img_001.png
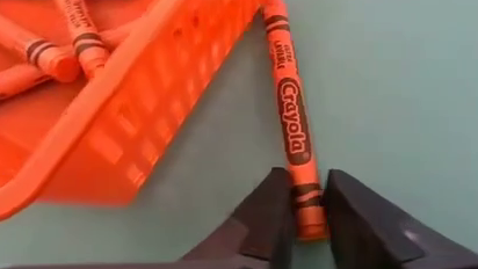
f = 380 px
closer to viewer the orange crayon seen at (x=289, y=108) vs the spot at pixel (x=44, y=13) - the orange crayon seen at (x=289, y=108)
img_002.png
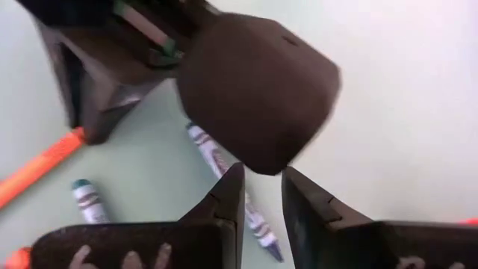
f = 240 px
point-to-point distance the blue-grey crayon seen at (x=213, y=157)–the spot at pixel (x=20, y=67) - 13cm
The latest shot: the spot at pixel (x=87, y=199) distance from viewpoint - 12cm
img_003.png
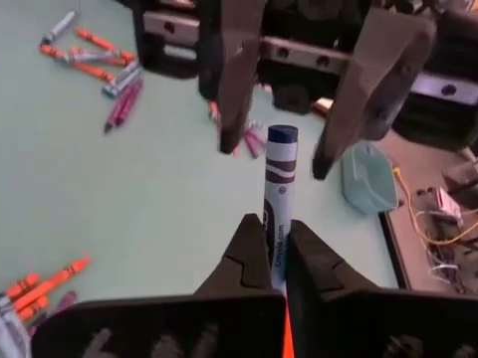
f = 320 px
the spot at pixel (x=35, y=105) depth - 35cm
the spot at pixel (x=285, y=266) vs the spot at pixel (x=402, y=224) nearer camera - the spot at pixel (x=285, y=266)
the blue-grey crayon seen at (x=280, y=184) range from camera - 9cm
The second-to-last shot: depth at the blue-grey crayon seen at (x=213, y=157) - 14cm
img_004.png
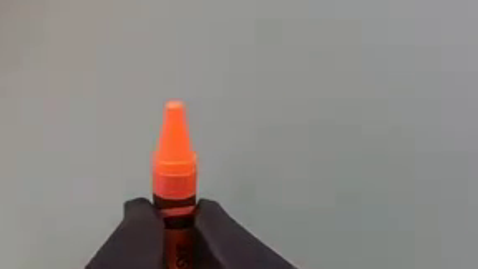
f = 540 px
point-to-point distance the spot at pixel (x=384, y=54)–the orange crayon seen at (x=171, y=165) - 11cm
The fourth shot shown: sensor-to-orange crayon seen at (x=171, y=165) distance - 10cm
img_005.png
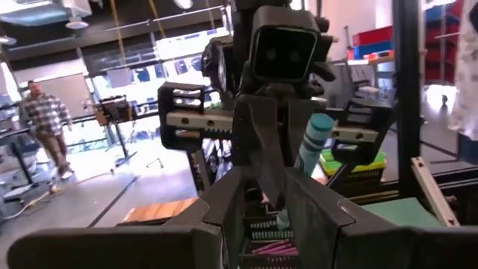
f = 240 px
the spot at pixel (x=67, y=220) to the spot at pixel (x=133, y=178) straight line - 87cm
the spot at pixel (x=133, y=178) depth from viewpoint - 304cm
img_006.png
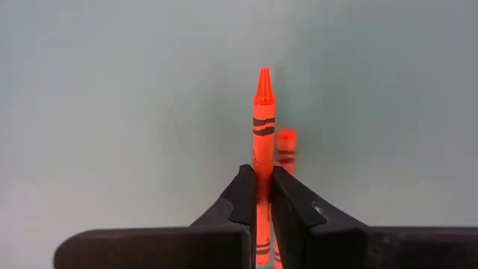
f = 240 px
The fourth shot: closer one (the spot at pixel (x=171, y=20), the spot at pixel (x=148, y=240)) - the spot at pixel (x=148, y=240)
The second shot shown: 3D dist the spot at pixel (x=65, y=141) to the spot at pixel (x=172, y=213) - 7cm
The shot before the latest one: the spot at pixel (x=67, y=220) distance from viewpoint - 227cm
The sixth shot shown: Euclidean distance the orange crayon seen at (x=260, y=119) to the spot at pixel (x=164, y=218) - 9cm
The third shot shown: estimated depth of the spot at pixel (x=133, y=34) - 50cm
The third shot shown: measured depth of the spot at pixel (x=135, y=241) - 35cm
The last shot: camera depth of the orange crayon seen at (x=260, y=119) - 9cm
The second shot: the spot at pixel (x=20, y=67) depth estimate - 14cm
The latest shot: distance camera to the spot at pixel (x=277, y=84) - 11cm
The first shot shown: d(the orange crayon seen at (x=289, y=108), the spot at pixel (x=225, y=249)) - 5cm
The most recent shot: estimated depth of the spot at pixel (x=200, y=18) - 10cm
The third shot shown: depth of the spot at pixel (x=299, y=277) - 7cm
